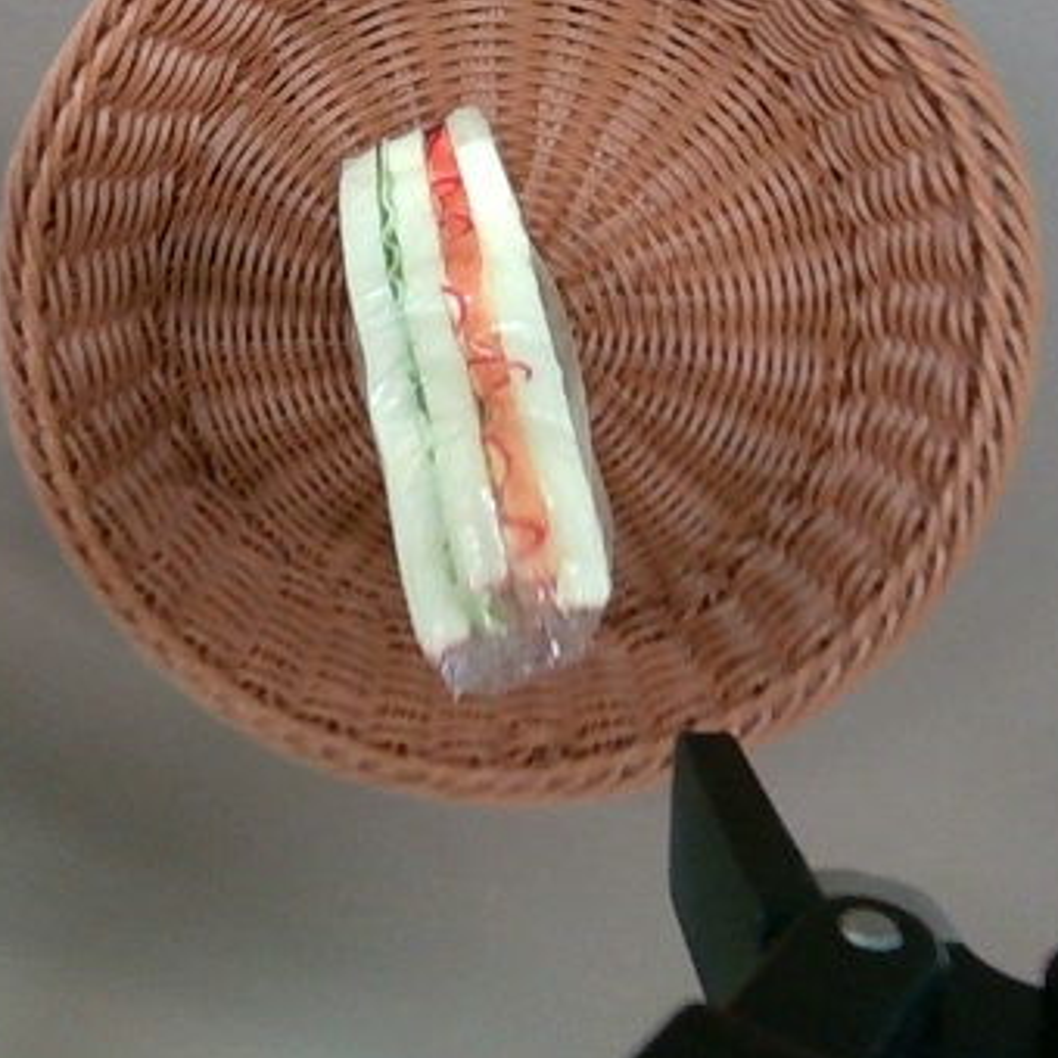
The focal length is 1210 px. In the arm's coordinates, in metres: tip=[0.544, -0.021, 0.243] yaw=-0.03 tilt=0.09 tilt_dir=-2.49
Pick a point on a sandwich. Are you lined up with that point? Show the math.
Sandwich: at (471, 406)
Going straight down, the gripper lands at: (402, 449)
Error right in the picture ≈ 0.017 m
Error up in the picture ≈ 0.011 m
Picture right, in the arm's axes = (cos(yaw), sin(yaw)) = (cos(-0.03), sin(-0.03)) = (1.000, -0.030)
Picture up, in the arm's axes = (-sin(yaw), cos(yaw)) = (0.030, 1.000)
Move = error right × picture right + error up × picture up = 0.017 × (1.000, -0.030) + 0.011 × (0.030, 1.000) = (0.017, 0.010) m
Target = tip + move = (0.544, -0.021) + (0.017, 0.010) = (0.561, -0.011) m
Distance to move = √(0.017² + 0.010²) = 0.01972 m
Lined up (within 0.02 m)? 0.01972 < 0.02, so yes
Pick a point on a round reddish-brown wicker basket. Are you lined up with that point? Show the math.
Round reddish-brown wicker basket: at (785, 4)
Going straight down, the gripper lands at: (402, 449)
Error right in the picture ≈ 0.102 m
Error up in the picture ≈ 0.109 m
Picture right, in the arm's axes = (cos(yaw), sin(yaw)) = (cos(-0.03), sin(-0.03)) = (1.000, -0.030)
Picture up, in the arm's axes = (-sin(yaw), cos(yaw)) = (0.030, 1.000)
Move = error right × picture right + error up × picture up = 0.102 × (1.000, -0.030) + 0.109 × (0.030, 1.000) = (0.105, 0.106) m
Target = tip + move = (0.544, -0.021) + (0.105, 0.106) = (0.649, 0.085) m
Distance to move = √(0.105² + 0.106²) = 0.149 m
Lined up (within 0.02 m)? 0.149 ≥ 0.02, so no
